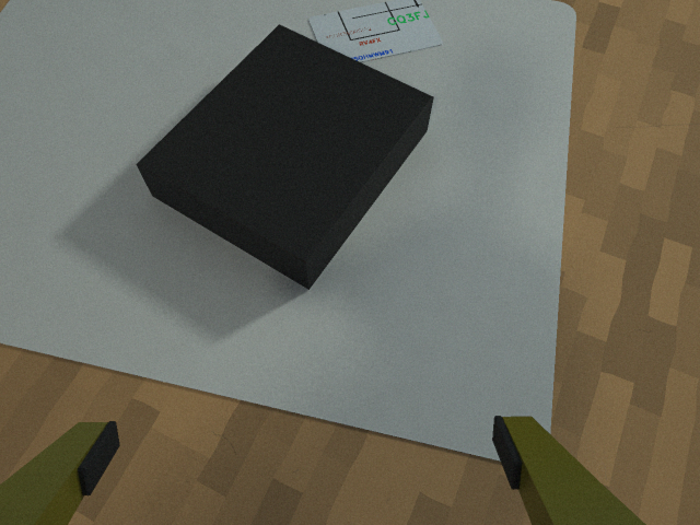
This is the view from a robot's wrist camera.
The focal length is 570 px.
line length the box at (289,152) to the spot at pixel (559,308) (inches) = 7
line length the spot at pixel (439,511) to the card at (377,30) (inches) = 13
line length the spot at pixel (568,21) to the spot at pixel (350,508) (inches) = 15
